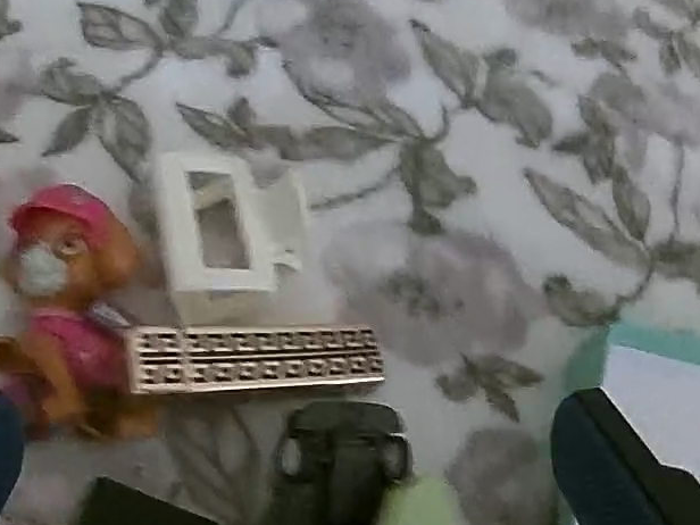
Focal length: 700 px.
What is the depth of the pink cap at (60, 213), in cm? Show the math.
Actual size ≈ 3.2 cm
Opposite edges: (13, 209), (112, 218)
Apparent size = √((112 - 13)² + (218 - 209)²) = 99 px
Depth = focal length × actual size / apparent size = 700 × 3.2 / 99 = 22.6 cm
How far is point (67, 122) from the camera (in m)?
0.268
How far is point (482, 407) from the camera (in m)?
0.220
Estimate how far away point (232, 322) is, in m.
0.225
